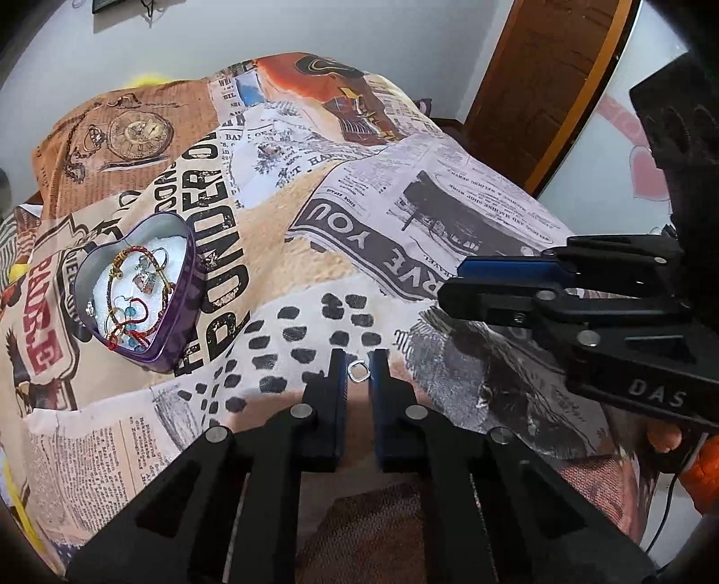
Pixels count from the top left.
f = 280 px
* **farthest of the spot at (x=366, y=430) and the printed bedspread at (x=450, y=225):** The printed bedspread at (x=450, y=225)
* **the purple heart-shaped tin at (x=139, y=297) observed depth:** 5.0 in
* **foreground pick, the spot at (x=241, y=303) vs the spot at (x=529, y=313):** The spot at (x=529, y=313)
* **farther object (the spot at (x=250, y=219) | the spot at (x=475, y=122)):** The spot at (x=475, y=122)
